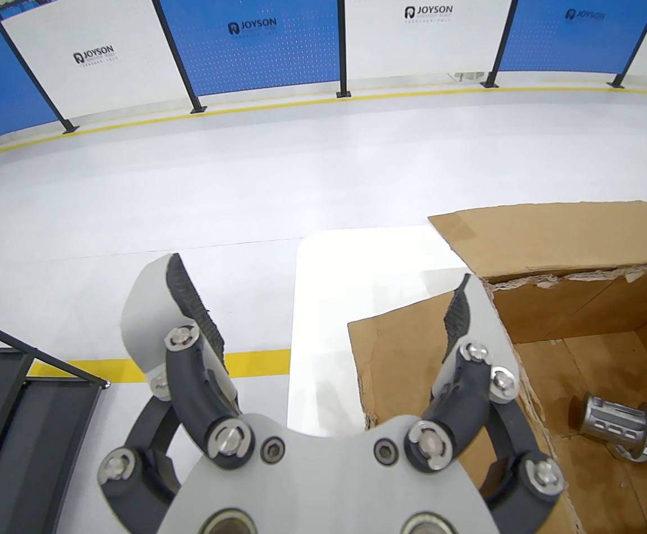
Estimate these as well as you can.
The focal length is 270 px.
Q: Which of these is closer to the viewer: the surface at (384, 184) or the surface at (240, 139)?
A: the surface at (384, 184)
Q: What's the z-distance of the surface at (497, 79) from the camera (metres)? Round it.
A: 2.5 meters
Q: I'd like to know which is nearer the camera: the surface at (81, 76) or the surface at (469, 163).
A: the surface at (469, 163)
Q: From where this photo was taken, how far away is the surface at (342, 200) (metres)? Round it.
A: 1.6 meters
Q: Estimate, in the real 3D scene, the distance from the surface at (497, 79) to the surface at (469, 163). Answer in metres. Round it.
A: 1.6 meters
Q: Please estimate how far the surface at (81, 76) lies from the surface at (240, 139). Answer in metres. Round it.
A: 1.7 meters
